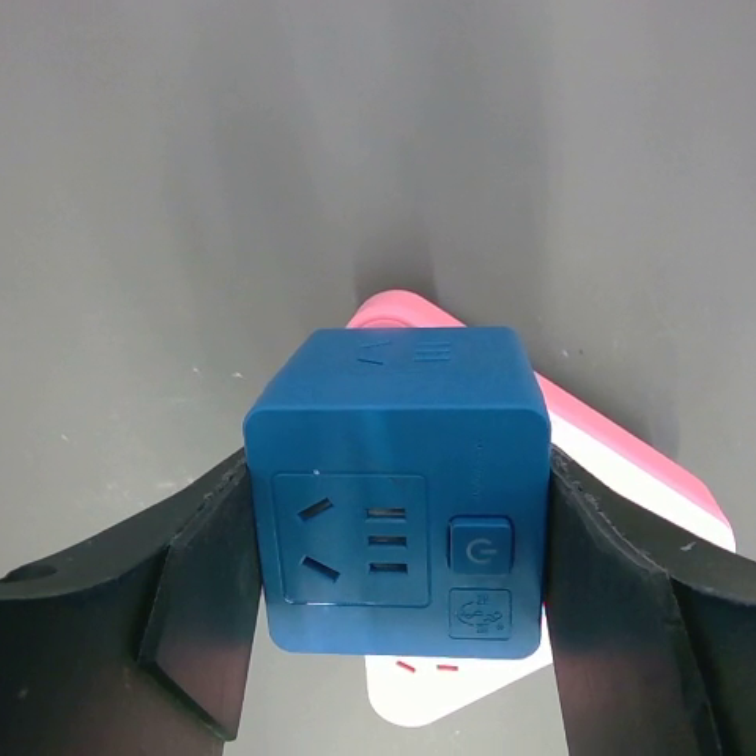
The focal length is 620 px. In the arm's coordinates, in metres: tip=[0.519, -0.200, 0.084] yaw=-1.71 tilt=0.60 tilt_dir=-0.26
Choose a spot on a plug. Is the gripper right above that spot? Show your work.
Plug: pixel (397, 444)
Going straight down, the gripper lands at: (401, 458)
Error right in the image ≈ -0.002 m
Error up in the image ≈ 0.016 m
Image right, in the arm's axes = (cos(yaw), sin(yaw)) = (cos(-1.71), sin(-1.71)) = (-0.139, -0.990)
Image up, in the arm's axes = (-sin(yaw), cos(yaw)) = (0.990, -0.139)
Move = error right × image right + error up × image up = -0.002 × (-0.139, -0.990) + 0.016 × (0.990, -0.139) = (0.016, 0.000) m
Target = tip + move = (0.519, -0.200) + (0.016, 0.000) = (0.535, -0.200) m
Length of the move = √(0.016² + 0.000²) = 0.016 m
Lined up (within 0.02 m)? 0.016 < 0.02, so yes
